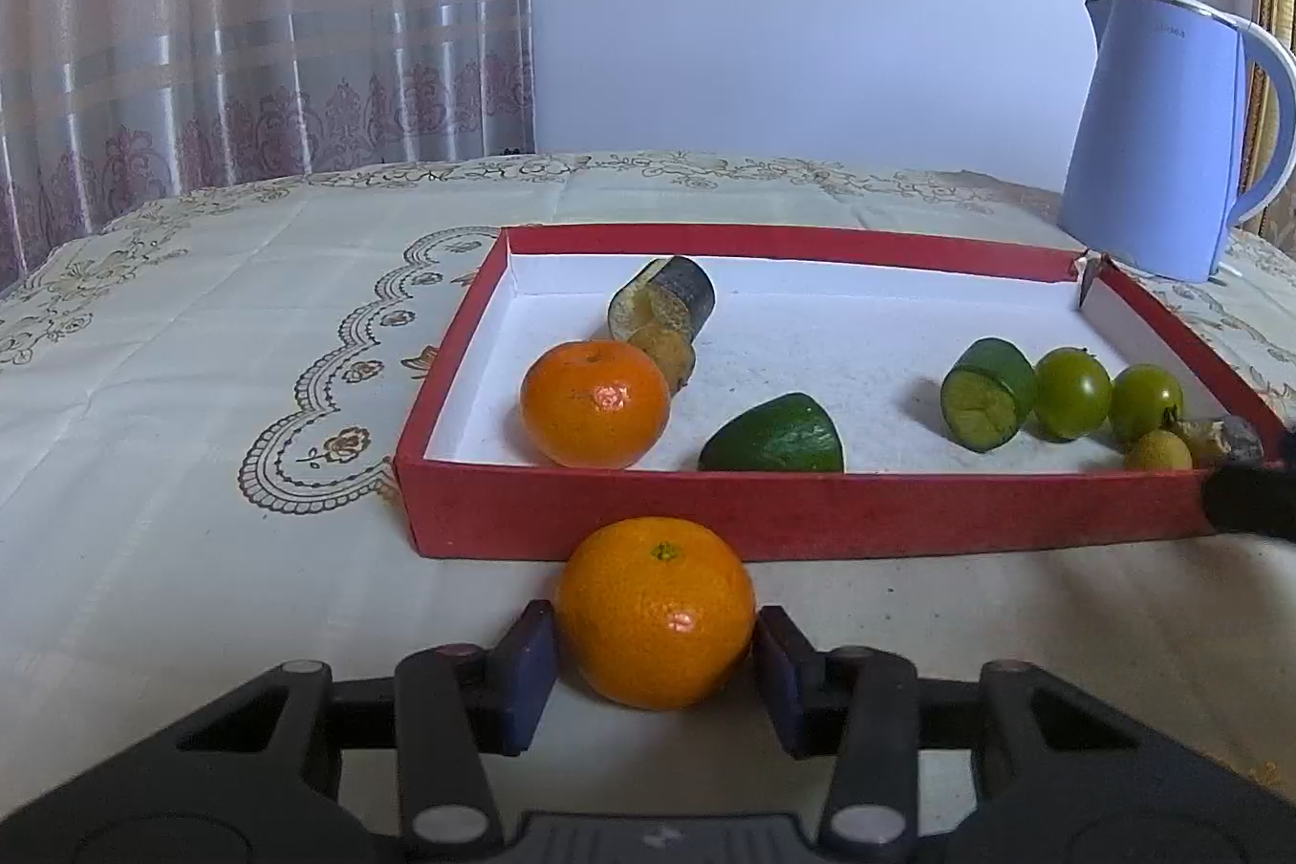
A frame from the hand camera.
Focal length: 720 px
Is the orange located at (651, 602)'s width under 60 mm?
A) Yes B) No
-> A
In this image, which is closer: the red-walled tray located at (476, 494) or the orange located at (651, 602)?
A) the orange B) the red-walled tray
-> A
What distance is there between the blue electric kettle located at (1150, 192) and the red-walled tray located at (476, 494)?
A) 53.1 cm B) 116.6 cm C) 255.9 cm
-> A
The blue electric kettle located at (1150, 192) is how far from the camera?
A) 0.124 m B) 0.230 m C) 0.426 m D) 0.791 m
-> C
